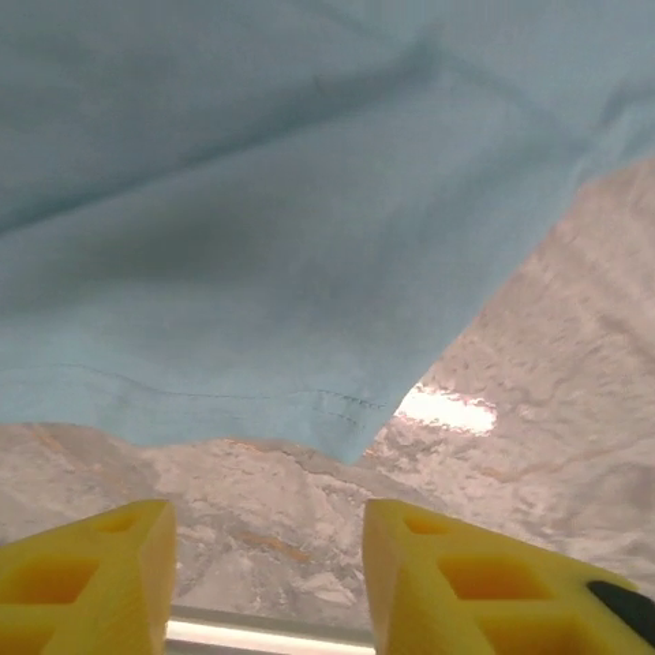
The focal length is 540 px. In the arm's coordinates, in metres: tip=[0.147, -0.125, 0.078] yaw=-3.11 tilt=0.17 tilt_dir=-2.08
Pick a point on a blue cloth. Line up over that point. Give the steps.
Blue cloth: pixel (191, 219)
Spot straight below the gripper: (247, 377)
Error right in the image ≈ -0.015 m
Error up in the image ≈ 0.046 m
Image right, in the arm's axes = (cos(yaw), sin(yaw)) = (cos(-3.11), sin(-3.11)) = (-1.000, -0.032)
Image up, in the arm's axes = (-sin(yaw), cos(yaw)) = (0.032, -1.000)
Move = error right · image right + error up · image up = -0.015 · (-1.000, -0.032) + 0.046 · (0.032, -1.000) = (0.016, -0.046) m
Target = tip + move = (0.147, -0.125) + (0.016, -0.046) = (0.163, -0.171) m
Length of the move = √(0.016² + (-0.046)²) = 0.049 m
Lined up already (within 0.02 m)? 0.049 ≥ 0.02, so no
